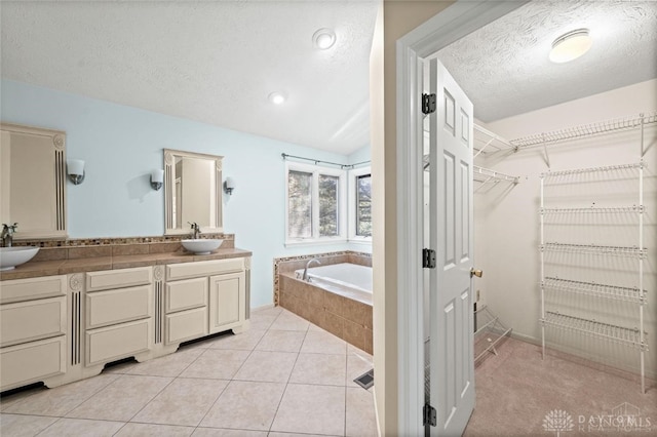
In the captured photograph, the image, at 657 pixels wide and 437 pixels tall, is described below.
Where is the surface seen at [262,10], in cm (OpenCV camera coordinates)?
(-46, -146, 179)

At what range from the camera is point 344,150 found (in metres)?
4.11

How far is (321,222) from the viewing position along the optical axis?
4.21 metres

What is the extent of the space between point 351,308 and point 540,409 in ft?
4.89

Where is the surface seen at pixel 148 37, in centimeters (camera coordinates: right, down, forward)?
(-135, -136, 191)

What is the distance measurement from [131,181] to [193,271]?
1142mm

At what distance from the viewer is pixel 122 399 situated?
1785 millimetres

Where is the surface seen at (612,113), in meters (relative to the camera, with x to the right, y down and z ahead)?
(2.39, -0.89, 2.15)

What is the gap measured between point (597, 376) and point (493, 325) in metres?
0.87

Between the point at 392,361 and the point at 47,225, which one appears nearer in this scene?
the point at 392,361

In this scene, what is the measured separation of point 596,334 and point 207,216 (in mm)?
3936

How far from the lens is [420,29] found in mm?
1096

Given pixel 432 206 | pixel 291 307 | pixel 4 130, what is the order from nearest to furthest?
pixel 432 206 < pixel 4 130 < pixel 291 307

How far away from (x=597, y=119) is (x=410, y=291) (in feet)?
8.36

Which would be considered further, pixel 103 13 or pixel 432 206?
pixel 103 13

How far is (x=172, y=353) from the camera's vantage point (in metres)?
2.38

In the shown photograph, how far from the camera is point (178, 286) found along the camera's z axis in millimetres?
2389

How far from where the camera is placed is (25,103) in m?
2.15

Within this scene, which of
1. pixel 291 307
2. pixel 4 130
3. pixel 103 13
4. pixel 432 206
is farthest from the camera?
pixel 291 307

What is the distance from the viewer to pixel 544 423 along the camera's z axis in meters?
1.61

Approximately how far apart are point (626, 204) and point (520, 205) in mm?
730

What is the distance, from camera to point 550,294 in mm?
2525
